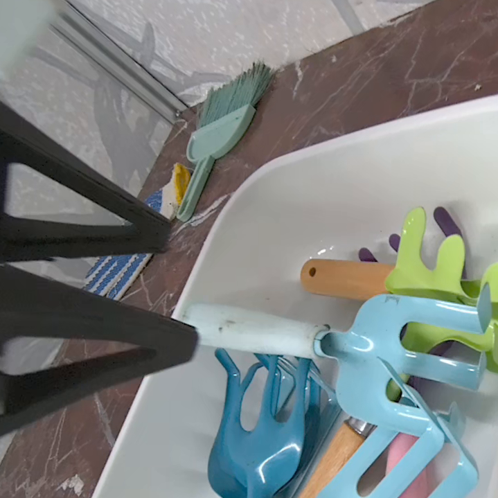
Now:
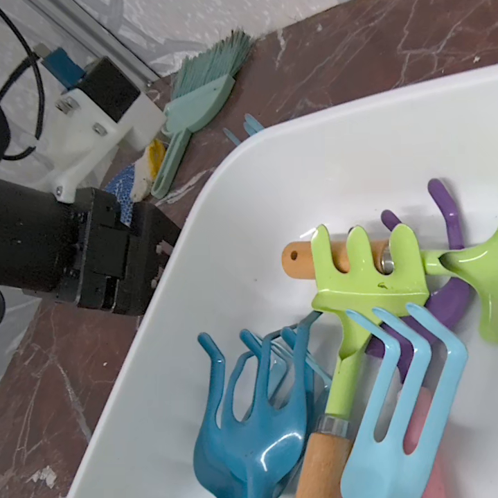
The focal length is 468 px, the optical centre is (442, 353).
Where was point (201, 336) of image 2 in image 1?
[218, 352]
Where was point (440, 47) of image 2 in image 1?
[444, 76]
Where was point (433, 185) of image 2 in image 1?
[437, 210]
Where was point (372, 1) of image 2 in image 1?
[383, 32]
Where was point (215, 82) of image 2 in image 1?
[237, 111]
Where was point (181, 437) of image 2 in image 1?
[197, 448]
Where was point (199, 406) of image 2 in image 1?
[215, 419]
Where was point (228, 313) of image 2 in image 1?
[243, 329]
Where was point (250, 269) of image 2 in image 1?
[263, 289]
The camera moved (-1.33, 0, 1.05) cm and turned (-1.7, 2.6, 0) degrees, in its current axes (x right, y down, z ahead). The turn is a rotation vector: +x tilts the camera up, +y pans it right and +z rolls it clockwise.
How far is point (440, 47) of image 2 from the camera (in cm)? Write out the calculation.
Match in image 1: (444, 76)
Lens distortion: small, but non-square pixels can throw off triangulation
Depth by eye: about 34.6 cm
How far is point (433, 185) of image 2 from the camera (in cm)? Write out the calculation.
Match in image 1: (437, 210)
Lens distortion: small, but non-square pixels can throw off triangulation
Depth by eye: about 26.1 cm
